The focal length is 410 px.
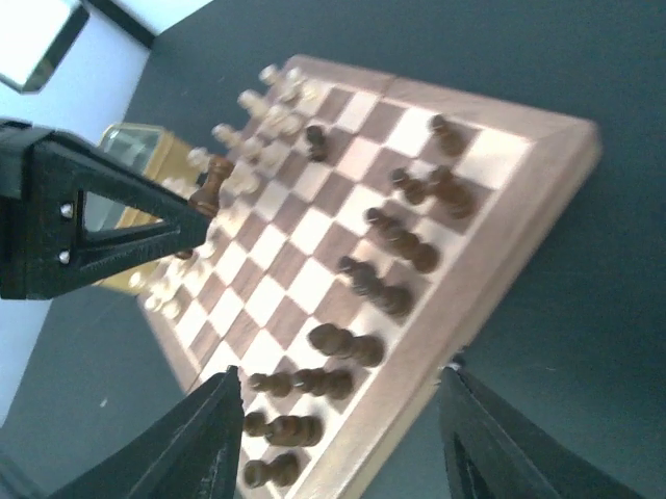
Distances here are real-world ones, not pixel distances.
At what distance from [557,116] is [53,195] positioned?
245mm

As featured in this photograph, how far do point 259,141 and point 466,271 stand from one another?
0.777 ft

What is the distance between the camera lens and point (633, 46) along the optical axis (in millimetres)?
228

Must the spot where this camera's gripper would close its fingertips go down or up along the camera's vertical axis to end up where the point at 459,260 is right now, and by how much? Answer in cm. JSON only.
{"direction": "up", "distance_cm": 2.8}

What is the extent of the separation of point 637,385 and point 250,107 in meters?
0.326

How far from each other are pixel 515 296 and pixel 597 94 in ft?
0.416

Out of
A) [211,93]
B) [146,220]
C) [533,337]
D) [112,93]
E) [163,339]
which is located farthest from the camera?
[112,93]

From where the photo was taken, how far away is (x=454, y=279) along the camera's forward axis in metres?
0.219

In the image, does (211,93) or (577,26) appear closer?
(577,26)

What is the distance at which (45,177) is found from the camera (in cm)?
16.2

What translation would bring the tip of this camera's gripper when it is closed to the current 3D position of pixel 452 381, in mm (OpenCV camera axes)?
(23, -6, -12)

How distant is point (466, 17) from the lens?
1.012ft

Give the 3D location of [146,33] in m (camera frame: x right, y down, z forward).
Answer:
(-0.354, -0.421, 0.781)

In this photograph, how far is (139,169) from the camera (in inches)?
22.40

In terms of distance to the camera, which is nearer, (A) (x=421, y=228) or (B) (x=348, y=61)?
(A) (x=421, y=228)

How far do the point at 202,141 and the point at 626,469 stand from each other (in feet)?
1.581

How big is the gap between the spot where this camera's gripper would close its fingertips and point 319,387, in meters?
0.128

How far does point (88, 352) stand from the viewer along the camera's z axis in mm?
481

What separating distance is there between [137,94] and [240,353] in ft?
1.945

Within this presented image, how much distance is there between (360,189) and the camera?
0.279 metres

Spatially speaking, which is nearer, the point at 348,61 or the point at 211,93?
the point at 348,61

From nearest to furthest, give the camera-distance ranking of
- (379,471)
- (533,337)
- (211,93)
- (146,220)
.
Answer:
(533,337) < (379,471) < (146,220) < (211,93)

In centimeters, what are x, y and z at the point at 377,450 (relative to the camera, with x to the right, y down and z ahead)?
(2.6, 10.7, 21.7)

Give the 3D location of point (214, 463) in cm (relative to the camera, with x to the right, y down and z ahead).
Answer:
(-2.2, 4.2, 7.9)

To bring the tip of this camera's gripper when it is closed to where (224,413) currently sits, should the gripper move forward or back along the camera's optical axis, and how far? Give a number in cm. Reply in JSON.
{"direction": "back", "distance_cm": 1.8}

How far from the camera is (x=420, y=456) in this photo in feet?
0.722

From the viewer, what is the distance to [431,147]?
0.842 ft
